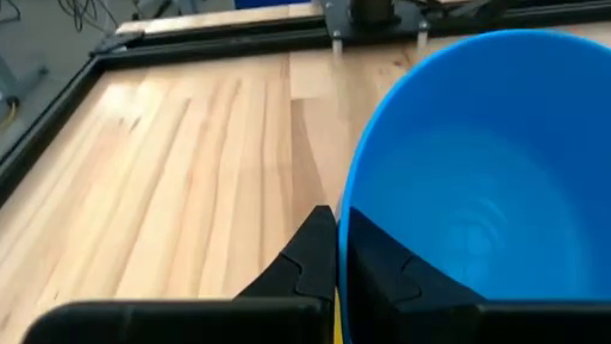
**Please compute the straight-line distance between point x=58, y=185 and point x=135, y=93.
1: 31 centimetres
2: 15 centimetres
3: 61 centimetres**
2

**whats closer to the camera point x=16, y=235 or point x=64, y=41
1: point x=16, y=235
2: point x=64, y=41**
1

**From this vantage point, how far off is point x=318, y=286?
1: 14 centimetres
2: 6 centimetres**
2

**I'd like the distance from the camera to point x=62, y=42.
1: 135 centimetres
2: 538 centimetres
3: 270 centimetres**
3

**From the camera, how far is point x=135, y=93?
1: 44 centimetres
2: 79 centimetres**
1

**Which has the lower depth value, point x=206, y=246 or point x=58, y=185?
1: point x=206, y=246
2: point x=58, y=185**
1

